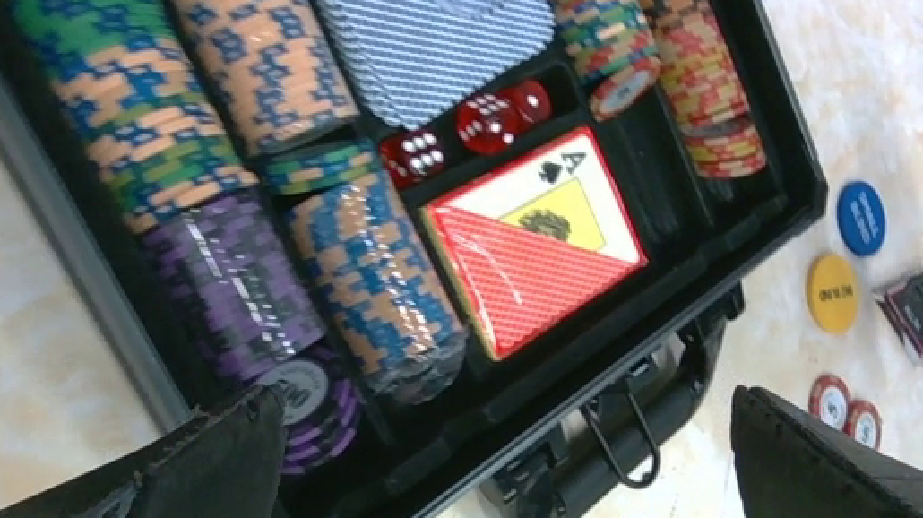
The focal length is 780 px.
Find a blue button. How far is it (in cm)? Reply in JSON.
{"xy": [859, 207], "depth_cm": 48.8}
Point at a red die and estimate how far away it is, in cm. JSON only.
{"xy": [490, 122], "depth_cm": 30.5}
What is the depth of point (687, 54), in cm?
35.2
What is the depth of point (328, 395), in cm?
24.4
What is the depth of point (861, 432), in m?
0.469
